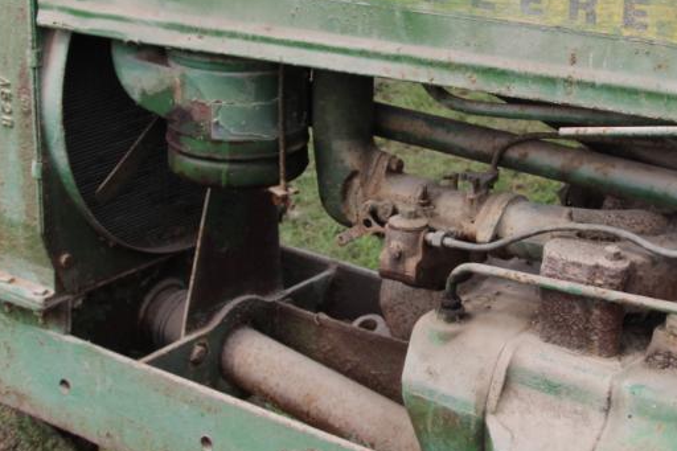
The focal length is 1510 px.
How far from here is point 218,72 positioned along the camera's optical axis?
248 centimetres

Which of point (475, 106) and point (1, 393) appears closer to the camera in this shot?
point (475, 106)

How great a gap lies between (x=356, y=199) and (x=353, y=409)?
0.37 metres

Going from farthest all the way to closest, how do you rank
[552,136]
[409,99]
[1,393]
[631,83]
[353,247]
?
[409,99] → [353,247] → [1,393] → [552,136] → [631,83]

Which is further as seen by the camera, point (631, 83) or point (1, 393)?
point (1, 393)

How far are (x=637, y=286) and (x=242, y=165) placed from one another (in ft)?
2.36

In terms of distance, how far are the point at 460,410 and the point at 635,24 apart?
66 centimetres

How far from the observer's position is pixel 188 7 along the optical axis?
94.9 inches

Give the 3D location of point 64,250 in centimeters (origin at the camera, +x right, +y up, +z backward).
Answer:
(-49, -4, -276)

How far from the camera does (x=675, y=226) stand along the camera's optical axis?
7.68 feet

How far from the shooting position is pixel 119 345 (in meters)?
2.98

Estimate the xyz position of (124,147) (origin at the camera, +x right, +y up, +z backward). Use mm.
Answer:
(-388, 143, -2781)

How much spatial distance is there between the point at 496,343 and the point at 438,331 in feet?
0.33

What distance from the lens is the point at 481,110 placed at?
2.35 metres

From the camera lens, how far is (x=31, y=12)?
8.48 ft

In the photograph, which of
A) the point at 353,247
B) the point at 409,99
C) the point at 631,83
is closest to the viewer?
the point at 631,83

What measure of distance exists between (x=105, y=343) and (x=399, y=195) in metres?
0.74

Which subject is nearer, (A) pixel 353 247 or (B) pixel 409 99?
(A) pixel 353 247

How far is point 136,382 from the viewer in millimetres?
2581

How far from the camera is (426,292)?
2693 millimetres

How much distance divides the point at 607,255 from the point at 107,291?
109 centimetres

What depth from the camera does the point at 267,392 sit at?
2.79m

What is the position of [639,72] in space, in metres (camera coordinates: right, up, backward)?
(0.41, 0.21, -2.01)
